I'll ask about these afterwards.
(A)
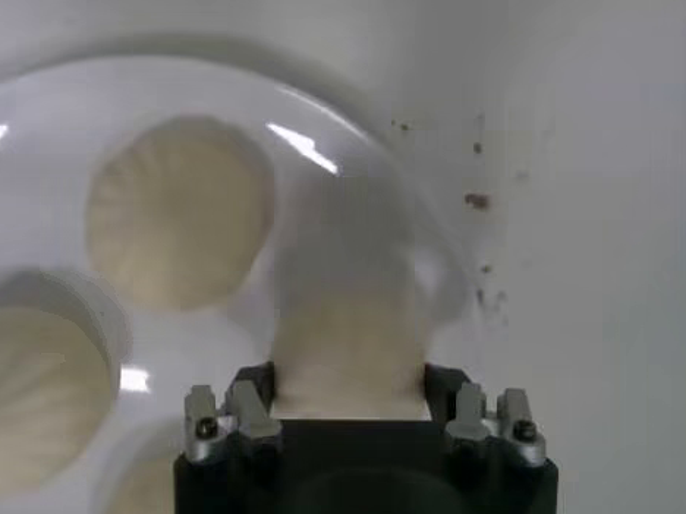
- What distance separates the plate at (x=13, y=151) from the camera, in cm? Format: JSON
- {"value_cm": 20.8}
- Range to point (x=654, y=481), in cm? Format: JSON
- {"value_cm": 29.9}
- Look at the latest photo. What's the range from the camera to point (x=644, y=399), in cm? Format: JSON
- {"value_cm": 29.6}
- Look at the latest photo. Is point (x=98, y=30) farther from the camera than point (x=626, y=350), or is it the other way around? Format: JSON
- {"value": "point (x=626, y=350)"}
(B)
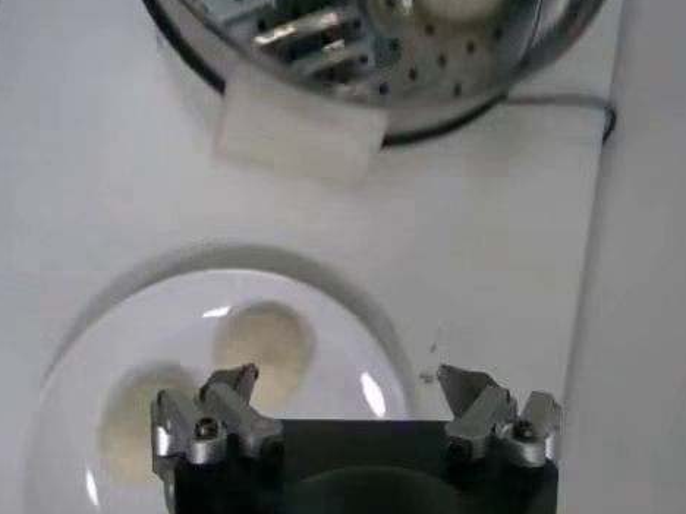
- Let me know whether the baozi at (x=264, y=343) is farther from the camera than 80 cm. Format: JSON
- {"value": false}
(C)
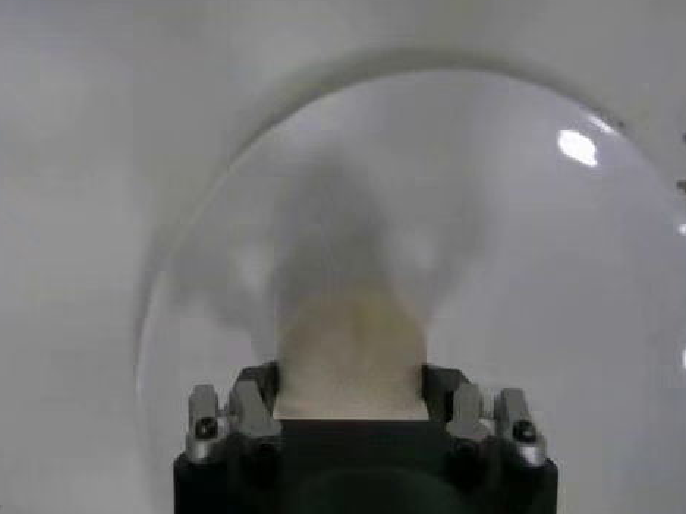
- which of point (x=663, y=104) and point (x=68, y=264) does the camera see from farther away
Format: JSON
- {"value": "point (x=663, y=104)"}
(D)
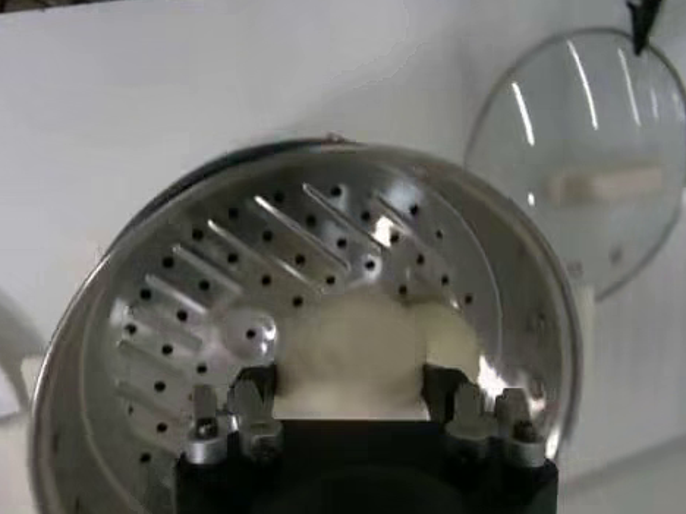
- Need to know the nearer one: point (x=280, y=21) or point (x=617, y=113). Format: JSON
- {"value": "point (x=280, y=21)"}
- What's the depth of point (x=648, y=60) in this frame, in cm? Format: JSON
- {"value_cm": 52.7}
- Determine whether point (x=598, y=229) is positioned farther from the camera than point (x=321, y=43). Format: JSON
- {"value": true}
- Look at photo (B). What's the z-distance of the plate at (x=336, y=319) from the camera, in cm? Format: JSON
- {"value_cm": 41.6}
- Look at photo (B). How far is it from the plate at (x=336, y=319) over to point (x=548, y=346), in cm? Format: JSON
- {"value_cm": 22.0}
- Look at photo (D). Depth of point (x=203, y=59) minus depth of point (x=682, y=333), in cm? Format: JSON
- {"value_cm": -23.5}
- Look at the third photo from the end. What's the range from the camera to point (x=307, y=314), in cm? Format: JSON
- {"value_cm": 41.3}
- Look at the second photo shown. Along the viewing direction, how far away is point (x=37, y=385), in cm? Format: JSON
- {"value_cm": 37.4}
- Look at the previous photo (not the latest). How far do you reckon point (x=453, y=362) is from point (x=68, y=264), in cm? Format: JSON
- {"value_cm": 20.9}
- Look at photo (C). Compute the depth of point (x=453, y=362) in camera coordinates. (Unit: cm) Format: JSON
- {"value_cm": 26.9}
